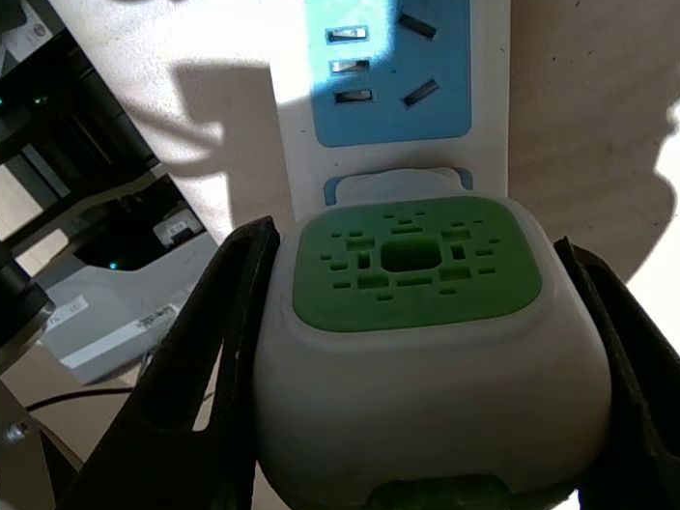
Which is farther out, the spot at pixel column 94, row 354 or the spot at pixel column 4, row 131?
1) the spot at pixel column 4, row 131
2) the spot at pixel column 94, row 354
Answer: 2) the spot at pixel column 94, row 354
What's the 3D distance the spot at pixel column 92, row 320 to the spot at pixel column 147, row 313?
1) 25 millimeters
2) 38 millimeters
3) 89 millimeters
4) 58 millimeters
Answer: 3) 89 millimeters
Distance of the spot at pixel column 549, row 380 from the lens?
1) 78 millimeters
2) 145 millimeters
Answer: 1) 78 millimeters
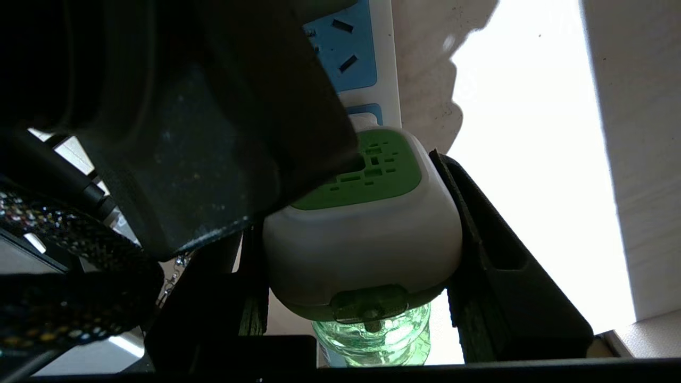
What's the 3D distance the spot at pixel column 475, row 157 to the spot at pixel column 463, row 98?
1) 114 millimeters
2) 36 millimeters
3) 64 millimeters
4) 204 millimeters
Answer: 2) 36 millimeters
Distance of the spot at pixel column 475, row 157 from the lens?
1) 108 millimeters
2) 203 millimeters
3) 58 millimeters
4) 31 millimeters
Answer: 2) 203 millimeters
